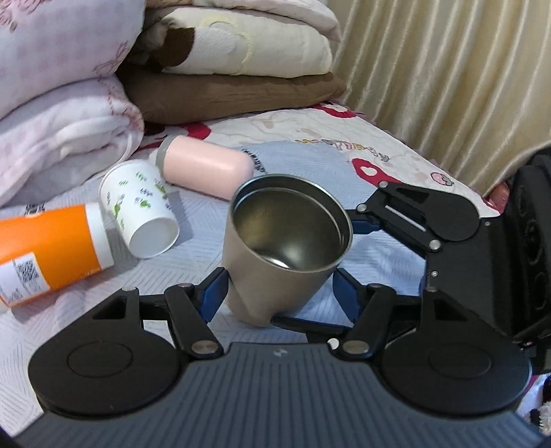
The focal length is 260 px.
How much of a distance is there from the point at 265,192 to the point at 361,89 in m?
1.177

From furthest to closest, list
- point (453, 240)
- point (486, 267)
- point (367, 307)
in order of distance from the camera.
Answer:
point (453, 240) → point (486, 267) → point (367, 307)

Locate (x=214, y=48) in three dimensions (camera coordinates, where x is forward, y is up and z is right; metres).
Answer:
(0.403, 0.309, -0.121)

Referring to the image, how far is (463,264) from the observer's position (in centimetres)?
12.8

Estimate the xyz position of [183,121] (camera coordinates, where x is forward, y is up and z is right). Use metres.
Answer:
(0.481, 0.187, -0.196)

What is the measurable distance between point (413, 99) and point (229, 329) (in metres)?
1.057

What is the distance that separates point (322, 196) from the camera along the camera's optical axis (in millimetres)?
164

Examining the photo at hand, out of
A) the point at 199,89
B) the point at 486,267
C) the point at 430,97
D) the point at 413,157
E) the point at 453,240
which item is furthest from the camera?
the point at 430,97

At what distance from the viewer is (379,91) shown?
1.031 metres

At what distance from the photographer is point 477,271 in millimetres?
119

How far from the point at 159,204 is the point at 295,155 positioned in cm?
28.9

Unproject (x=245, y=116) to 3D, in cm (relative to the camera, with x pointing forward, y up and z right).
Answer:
(58.5, 22.8, -7.9)

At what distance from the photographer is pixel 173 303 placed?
79mm

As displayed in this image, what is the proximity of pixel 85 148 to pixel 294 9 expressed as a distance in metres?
0.561

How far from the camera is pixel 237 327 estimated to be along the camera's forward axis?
0.192 metres

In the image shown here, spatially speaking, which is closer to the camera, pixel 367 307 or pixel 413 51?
pixel 367 307

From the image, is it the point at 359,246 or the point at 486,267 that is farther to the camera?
the point at 359,246

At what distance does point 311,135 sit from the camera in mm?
588

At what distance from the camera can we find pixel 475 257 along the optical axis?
0.411 ft

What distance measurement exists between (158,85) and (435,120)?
90.8 centimetres

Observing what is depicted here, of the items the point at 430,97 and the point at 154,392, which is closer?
the point at 154,392

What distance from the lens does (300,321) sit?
151 mm

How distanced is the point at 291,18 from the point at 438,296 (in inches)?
27.46
